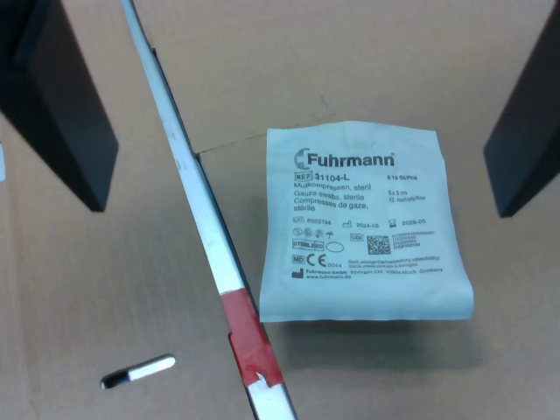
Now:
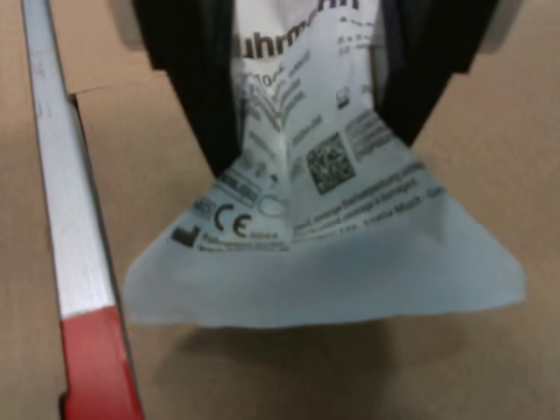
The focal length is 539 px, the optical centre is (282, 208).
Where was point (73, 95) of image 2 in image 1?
[197, 154]
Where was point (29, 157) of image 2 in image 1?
[180, 198]
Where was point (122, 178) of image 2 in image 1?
[236, 211]
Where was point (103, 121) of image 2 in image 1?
[219, 172]
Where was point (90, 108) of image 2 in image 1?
[209, 164]
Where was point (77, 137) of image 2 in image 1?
[205, 184]
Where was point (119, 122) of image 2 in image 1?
[228, 173]
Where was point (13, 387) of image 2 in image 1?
[203, 329]
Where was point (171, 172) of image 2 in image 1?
[263, 207]
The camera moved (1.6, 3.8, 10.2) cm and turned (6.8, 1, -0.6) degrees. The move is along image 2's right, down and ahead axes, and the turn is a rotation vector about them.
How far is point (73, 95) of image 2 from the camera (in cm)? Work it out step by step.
Same point in image 1: (197, 154)
Lens distortion: small
Corrected for the turn = (197, 154) rotated by (-6.8, -1, 0.6) degrees = (188, 217)
Shift in y = 217 - 95 = 122 px
Pixels from centre = 217 - 208 = 9 px
Depth = (focal length × move down - pixels from centre × move ahead) / shift = (539 × 3.8 - 9 × 10.2) / 122 = (2048.2 - 91.8) / 122 = 1956.4 / 122 = 16.0 cm
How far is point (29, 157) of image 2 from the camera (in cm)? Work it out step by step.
Same point in image 1: (180, 198)
Lens distortion: small
Corrected for the turn = (180, 198) rotated by (-6.8, -1, 0.6) degrees = (169, 261)
Shift in x = 169 - 29 = 140 px
Pixels from centre = 169 - 282 = -113 px
Depth = (focal length × move right - pixels from centre × move ahead) / shift = (539 × 1.6 - (-113) × 10.2) / 140 = (862.4 - (-1152.6)) / 140 = 2015 / 140 = 14.4 cm
